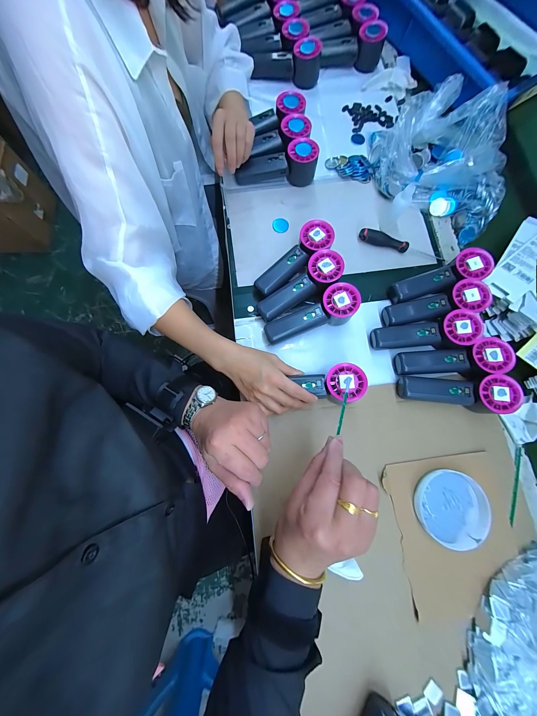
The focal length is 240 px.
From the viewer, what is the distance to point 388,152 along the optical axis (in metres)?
0.456

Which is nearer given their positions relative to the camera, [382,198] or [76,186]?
[76,186]

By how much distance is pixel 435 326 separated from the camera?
1.269 ft

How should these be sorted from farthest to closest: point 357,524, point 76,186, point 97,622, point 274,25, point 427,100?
point 274,25
point 427,100
point 76,186
point 357,524
point 97,622

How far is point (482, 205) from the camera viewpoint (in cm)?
45.6

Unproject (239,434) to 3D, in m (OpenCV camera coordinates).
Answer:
(-0.033, 0.086, 0.271)

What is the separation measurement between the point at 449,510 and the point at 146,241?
1.993 ft

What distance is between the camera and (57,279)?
3.917ft

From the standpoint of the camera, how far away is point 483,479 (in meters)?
0.365

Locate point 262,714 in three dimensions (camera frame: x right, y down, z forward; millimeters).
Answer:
(-5, 302, 203)

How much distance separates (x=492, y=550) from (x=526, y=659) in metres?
0.109

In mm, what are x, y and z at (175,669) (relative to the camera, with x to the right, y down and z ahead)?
(-311, 1046, 804)

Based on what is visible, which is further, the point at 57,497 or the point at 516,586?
the point at 516,586

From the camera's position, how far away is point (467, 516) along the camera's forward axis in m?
0.355

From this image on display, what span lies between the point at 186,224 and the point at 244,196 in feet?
0.478

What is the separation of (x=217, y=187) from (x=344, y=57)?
0.389 metres

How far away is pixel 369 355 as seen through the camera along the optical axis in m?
0.414

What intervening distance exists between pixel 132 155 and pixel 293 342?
0.341 m

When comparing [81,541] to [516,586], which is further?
[516,586]

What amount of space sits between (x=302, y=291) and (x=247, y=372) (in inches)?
6.59

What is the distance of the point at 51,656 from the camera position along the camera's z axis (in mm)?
138

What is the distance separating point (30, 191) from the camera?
1130mm

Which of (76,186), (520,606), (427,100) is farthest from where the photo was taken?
(427,100)
